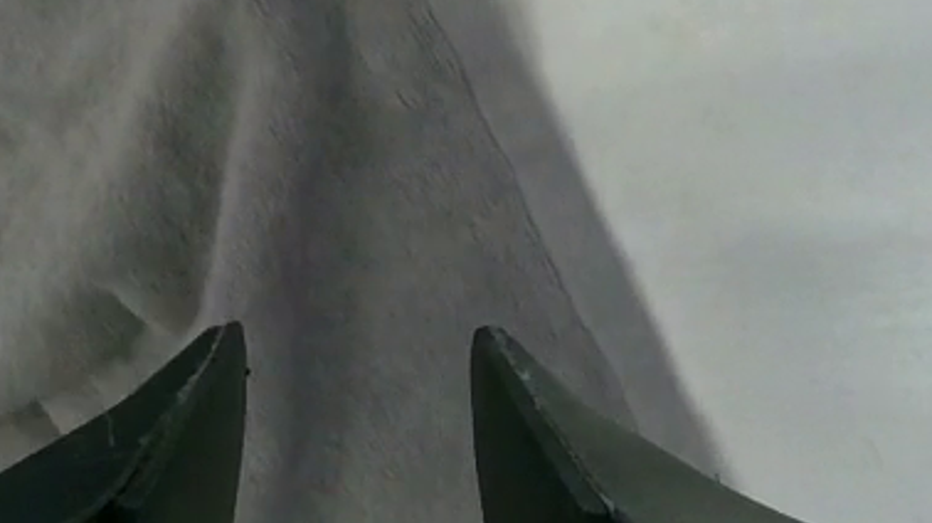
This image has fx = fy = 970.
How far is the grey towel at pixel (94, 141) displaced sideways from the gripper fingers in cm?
7.7 cm left
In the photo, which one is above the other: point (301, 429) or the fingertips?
the fingertips
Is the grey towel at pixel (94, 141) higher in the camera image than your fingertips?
yes
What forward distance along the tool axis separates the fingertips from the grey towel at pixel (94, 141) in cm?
11.8 cm
